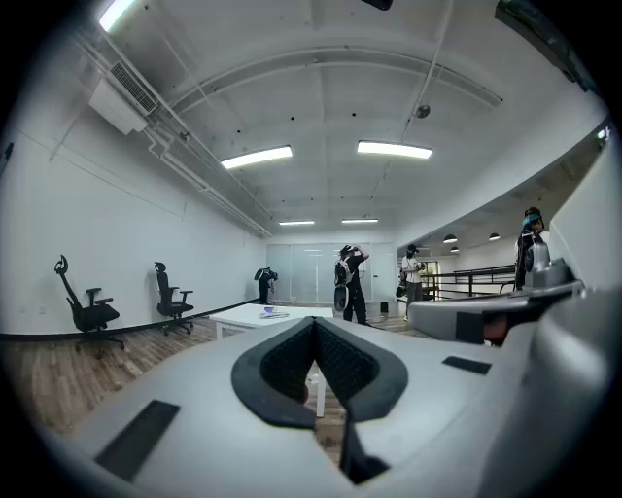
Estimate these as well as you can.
The distance between the lens and point (276, 300) is 5.43 metres.
Measured point to point, point (202, 326) and point (224, 268) are 1.72 metres apart.
The photo places point (224, 268) at a depth of 3.62 metres.
The distance between the lens and point (202, 326) is 2.19 metres.
distance from point (249, 150) to point (340, 238) is roughly 4.27 metres
From the lens, point (290, 284) is about 5.51 metres away.
Along the optical axis, point (340, 238) is offset behind point (249, 150) by 3.01 metres.
The distance from the camera to point (359, 124) is 2.10 metres.
